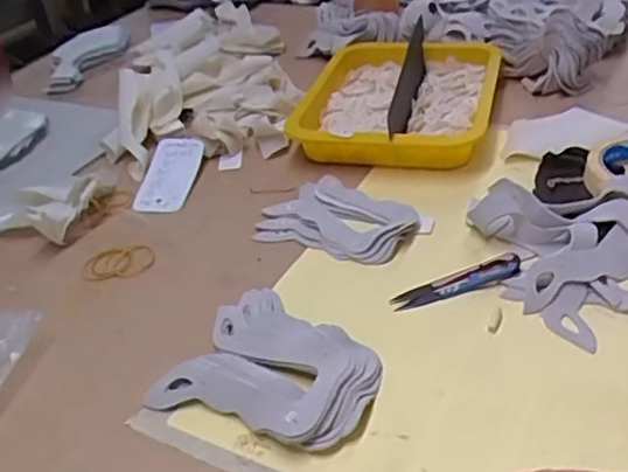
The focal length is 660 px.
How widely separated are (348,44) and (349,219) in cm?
34.6

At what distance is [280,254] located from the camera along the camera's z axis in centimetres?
56.1

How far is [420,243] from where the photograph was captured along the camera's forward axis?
548 millimetres

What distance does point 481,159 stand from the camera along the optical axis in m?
0.643

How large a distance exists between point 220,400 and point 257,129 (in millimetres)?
366

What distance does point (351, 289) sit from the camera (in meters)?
0.506

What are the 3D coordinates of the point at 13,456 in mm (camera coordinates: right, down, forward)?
(-188, 138, 412)

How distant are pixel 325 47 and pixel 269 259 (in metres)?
0.476

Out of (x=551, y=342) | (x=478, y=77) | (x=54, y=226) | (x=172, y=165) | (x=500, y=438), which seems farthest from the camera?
(x=478, y=77)

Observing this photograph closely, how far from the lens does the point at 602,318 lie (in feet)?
1.492

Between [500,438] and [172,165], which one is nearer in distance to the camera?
[500,438]

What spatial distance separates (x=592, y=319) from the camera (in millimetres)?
456

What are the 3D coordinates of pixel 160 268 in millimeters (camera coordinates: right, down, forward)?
(-129, 27, 554)

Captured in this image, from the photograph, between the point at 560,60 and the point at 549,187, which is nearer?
the point at 549,187

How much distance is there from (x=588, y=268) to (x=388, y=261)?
0.151m

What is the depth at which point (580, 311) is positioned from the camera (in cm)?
46.4

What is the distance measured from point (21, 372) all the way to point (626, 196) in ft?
1.564

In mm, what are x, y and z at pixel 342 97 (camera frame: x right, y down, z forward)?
(33, -159, 759)

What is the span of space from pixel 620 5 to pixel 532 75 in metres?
0.159

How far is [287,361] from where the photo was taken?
44.2 centimetres

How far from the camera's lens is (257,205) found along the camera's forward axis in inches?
24.52

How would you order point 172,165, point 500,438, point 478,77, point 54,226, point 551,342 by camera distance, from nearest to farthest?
1. point 500,438
2. point 551,342
3. point 54,226
4. point 172,165
5. point 478,77
